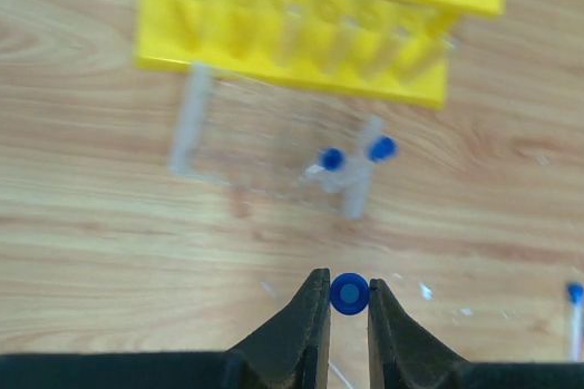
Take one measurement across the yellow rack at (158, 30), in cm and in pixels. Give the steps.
Real size ≈ 22.6 cm
Edges: (137, 33), (448, 33)
Size in the image = 448 − 137 = 311 px
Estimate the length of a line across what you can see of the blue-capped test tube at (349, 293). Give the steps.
Real size ≈ 1.4 cm
Edges: (349, 273), (349, 314)
Size in the image = 314 − 273 = 41 px
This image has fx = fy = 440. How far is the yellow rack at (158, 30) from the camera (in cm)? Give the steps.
Distance from the camera = focal length × real size / size in the image = 440 × 22.6 / 311 = 32.0 cm
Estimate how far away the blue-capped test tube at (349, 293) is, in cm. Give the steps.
Distance from the camera = focal length × real size / size in the image = 440 × 1.4 / 41 = 15.0 cm
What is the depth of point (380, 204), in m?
0.353
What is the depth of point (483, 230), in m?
0.375
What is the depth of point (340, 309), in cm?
14.6
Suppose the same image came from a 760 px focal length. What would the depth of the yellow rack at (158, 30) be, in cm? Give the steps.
Distance from the camera = focal length × real size / size in the image = 760 × 22.6 / 311 = 55.2 cm
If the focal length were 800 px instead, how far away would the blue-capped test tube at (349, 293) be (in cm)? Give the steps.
Distance from the camera = focal length × real size / size in the image = 800 × 1.4 / 41 = 27.3 cm
